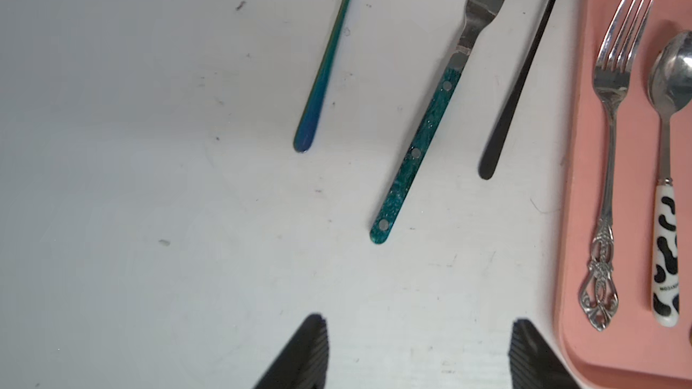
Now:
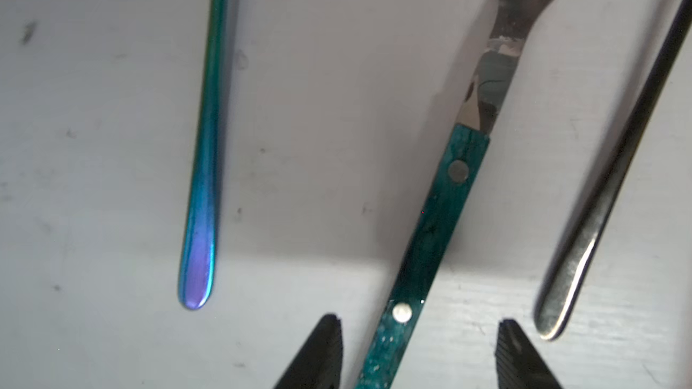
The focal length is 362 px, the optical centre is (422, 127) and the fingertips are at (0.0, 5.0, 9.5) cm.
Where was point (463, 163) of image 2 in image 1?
[449, 82]
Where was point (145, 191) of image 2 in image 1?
[285, 87]
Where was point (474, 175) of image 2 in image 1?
[453, 89]
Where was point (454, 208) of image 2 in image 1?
[444, 103]
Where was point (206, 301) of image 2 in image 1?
[306, 150]
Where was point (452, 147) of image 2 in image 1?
[445, 76]
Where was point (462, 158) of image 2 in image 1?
[449, 80]
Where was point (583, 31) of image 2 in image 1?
[501, 38]
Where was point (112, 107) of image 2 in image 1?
[275, 45]
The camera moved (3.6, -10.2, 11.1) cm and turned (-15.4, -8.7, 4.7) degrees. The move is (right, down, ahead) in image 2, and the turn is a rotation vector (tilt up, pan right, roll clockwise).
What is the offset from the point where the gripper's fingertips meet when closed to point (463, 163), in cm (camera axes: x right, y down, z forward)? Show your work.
Match in image 1: (449, 82)
Lens distortion: small
With the camera's turn undone = (449, 82) rotated by (15.4, 8.7, -4.7) degrees = (501, -30)
Shift in y = -30 − 163 = -193 px
Pixels from centre = -30 − 127 = -157 px
Depth = (focal length × move down − pixels from centre × move ahead) ÷ shift = (362 × (-10.2) − (-157) × 11.1) ÷ (-193) = (-3692.4 − (-1742.7)) ÷ (-193) = -1949.7 ÷ (-193) = 10.1 cm
Right of the camera = (x − centre x) × depth ÷ focal length = (463 − 422) × 10.1 ÷ 362 = 1.1 cm
Down from the camera = (y − centre y) × depth ÷ focal length = (163 − 127) × 10.1 ÷ 362 = 1.0 cm
Offset = (right, down, depth) − fingertips = (1.1, 1.0, 10.1) − (0.0, 5.0, 9.5) = (1.1, -4.0, 0.6) cm
Would closing now pinch that exact spot? no
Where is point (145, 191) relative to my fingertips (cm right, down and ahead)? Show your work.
Match in image 1: (285, 87)
Lens distortion: small
With the camera's turn undone = (285, 87) rotated by (15.4, 8.7, -4.7) degrees = (332, -3)
Shift in y = -3 − 191 = -194 px
Pixels from centre = -3 − 127 = -130 px
Depth = (focal length × move down − pixels from centre × move ahead) ÷ shift = (362 × (-10.2) − (-130) × 11.1) ÷ (-194) = (-3692.4 − (-1443)) ÷ (-194) = -2249.4 ÷ (-194) = 11.6 cm
Right of the camera ≈ -8.9 cm
Down from the camera ≈ 1.9 cm
Offset = (right, down, depth) − fingertips = (-8.9, 1.9, 11.6) − (0.0, 5.0, 9.5) = (-8.9, -3.1, 2.1) cm
Would closing now pinch that exact spot? no
